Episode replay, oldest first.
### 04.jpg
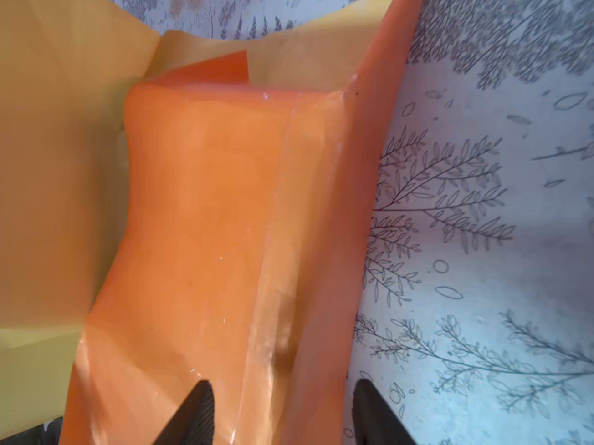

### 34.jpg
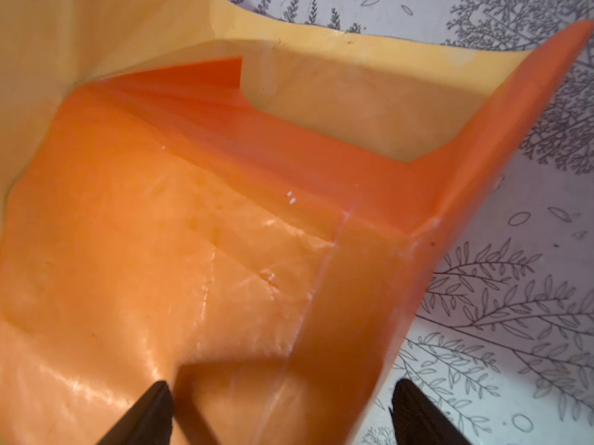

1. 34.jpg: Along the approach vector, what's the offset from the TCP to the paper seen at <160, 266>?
0.016 m
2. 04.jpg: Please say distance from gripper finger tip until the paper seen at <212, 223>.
0.069 m
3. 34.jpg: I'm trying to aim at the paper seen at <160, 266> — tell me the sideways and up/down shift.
Left by 0.036 m and up by 0.035 m
